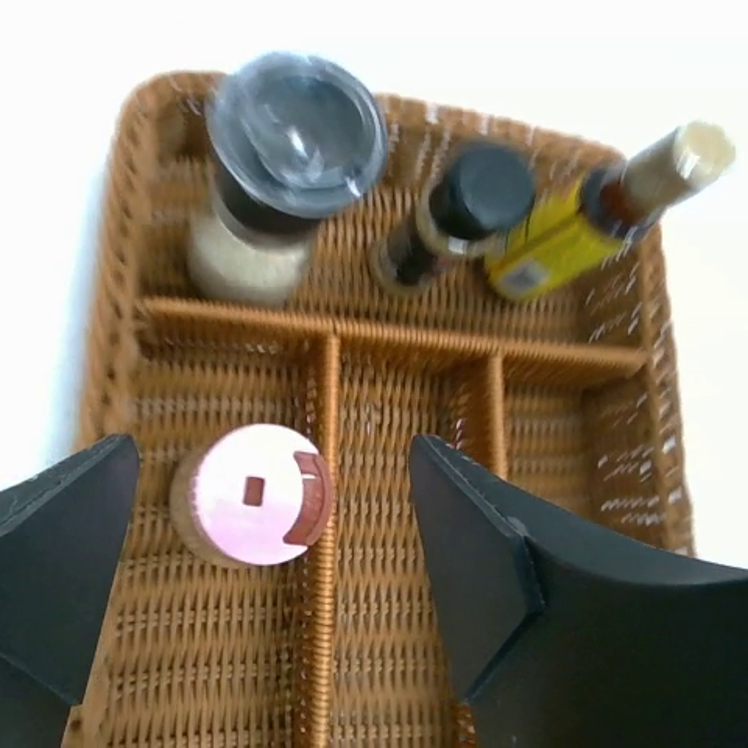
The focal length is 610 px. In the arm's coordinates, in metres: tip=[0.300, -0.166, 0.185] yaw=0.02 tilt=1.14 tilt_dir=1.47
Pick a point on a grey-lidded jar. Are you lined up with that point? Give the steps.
Grey-lidded jar: pixel (293, 131)
Where the gripper would land if lowered vertically: (233, 472)
Error right in the image: about 0.014 m
Error up in the image: about 0.114 m
Image right, in the arm's axes = (cos(yaw), sin(yaw)) = (cos(0.02), sin(0.02)) = (1.000, 0.020)
Image up, in the arm's axes = (-sin(yaw), cos(yaw)) = (-0.020, 1.000)
Move = error right * image right + error up * image up = 0.014 * (1.000, 0.020) + 0.114 * (-0.020, 1.000) = (0.012, 0.114) m
Target = tip + move = (0.300, -0.166) + (0.012, 0.114) = (0.312, -0.052) m
Length of the move = sqrt(0.012^2 + 0.114^2) = 0.115 m
Lined up (within 0.02 m)? 0.115 >= 0.02, so no
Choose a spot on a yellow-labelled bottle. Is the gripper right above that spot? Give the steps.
Yellow-labelled bottle: pixel (582, 226)
Where the gripper would land if lowered vertically: (233, 472)
Error right in the image: about 0.153 m
Error up in the image: about 0.111 m
Image right, in the arm's axes = (cos(yaw), sin(yaw)) = (cos(0.02), sin(0.02)) = (1.000, 0.020)
Image up, in the arm's axes = (-sin(yaw), cos(yaw)) = (-0.020, 1.000)
Move = error right * image right + error up * image up = 0.153 * (1.000, 0.020) + 0.111 * (-0.020, 1.000) = (0.151, 0.114) m
Target = tip + move = (0.300, -0.166) + (0.151, 0.114) = (0.451, -0.052) m
Length of the move = sqrt(0.151^2 + 0.114^2) = 0.189 m
Lined up (within 0.02 m)? 0.189 >= 0.02, so no
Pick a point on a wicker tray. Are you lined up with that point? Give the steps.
Wicker tray: pixel (109, 312)
Where the gripper would land if lowered vertically: (233, 472)
Error right in the image: about -0.047 m
Error up in the image: about 0.073 m
Image right, in the arm's axes = (cos(yaw), sin(yaw)) = (cos(0.02), sin(0.02)) = (1.000, 0.020)
Image up, in the arm's axes = (-sin(yaw), cos(yaw)) = (-0.020, 1.000)
Move = error right * image right + error up * image up = -0.047 * (1.000, 0.020) + 0.073 * (-0.020, 1.000) = (-0.048, 0.072) m
Target = tip + move = (0.300, -0.166) + (-0.048, 0.072) = (0.252, -0.094) m
Length of the move = sqrt((-0.048)^2 + 0.072^2) = 0.087 m
Lined up (within 0.02 m)? 0.087 >= 0.02, so no
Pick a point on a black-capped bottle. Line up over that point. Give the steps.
Black-capped bottle: pixel (465, 204)
Where the gripper would land if lowered vertically: (233, 472)
Error right in the image: about 0.092 m
Error up in the image: about 0.110 m
Image right, in the arm's axes = (cos(yaw), sin(yaw)) = (cos(0.02), sin(0.02)) = (1.000, 0.020)
Image up, in the arm's axes = (-sin(yaw), cos(yaw)) = (-0.020, 1.000)
Move = error right * image right + error up * image up = 0.092 * (1.000, 0.020) + 0.110 * (-0.020, 1.000) = (0.090, 0.112) m
Target = tip + move = (0.300, -0.166) + (0.090, 0.112) = (0.390, -0.054) m
Length of the move = sqrt(0.090^2 + 0.112^2) = 0.144 m
Lined up before the move (within 0.02 m)? 0.144 >= 0.02, so no
